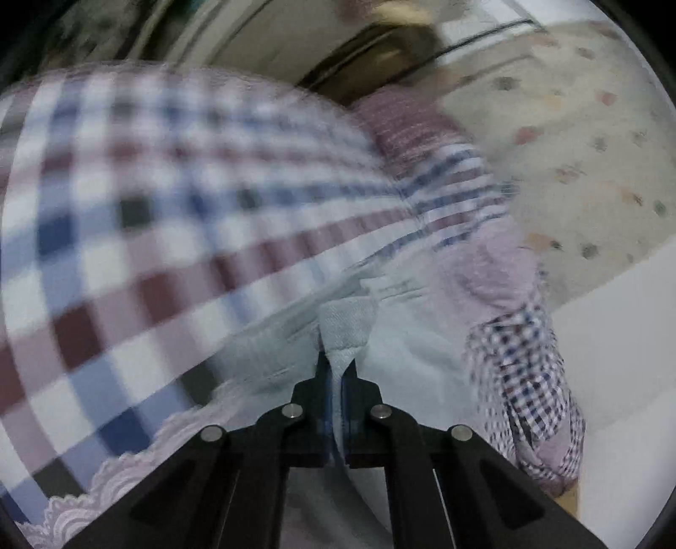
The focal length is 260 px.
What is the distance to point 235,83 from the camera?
0.640 feet

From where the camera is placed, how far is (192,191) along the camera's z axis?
0.133m

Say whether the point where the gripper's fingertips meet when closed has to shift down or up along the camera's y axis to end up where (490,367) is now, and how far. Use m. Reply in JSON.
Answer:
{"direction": "down", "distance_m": 0.160}

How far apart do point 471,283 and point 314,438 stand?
1.960 ft

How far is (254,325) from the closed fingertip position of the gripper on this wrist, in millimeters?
48

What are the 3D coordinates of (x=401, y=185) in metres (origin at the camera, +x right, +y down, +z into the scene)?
(0.146, -0.232, 0.510)

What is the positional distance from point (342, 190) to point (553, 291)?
3.821 ft

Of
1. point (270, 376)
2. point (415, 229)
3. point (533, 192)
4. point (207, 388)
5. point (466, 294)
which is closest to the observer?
point (207, 388)

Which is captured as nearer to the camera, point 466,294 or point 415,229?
point 415,229

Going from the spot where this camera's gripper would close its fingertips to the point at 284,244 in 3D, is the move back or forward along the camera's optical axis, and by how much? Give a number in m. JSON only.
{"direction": "forward", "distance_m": 0.058}

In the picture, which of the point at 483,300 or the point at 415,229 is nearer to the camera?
the point at 415,229

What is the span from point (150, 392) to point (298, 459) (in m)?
0.070

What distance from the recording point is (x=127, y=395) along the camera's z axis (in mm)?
75

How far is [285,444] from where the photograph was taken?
2.54 inches

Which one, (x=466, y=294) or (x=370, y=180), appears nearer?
(x=370, y=180)

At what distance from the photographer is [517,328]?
1.872ft

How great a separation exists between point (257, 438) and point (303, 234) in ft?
0.564

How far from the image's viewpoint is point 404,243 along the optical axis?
1.250 ft

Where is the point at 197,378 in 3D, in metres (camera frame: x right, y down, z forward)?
(-0.062, 0.038, 0.104)

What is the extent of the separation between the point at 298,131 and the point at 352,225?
13.1 centimetres

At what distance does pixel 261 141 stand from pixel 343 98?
826 millimetres

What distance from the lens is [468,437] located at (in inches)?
2.37

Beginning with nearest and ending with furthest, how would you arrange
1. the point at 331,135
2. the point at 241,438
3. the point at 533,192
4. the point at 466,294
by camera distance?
the point at 241,438 → the point at 331,135 → the point at 466,294 → the point at 533,192

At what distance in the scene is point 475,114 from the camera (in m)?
0.783

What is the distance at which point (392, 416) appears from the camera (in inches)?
2.83

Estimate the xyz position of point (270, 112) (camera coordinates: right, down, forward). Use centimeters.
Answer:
(-6.9, -20.0, 23.1)

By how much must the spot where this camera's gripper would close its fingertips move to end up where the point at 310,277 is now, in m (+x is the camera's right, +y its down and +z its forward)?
(-0.017, -0.047, 0.066)
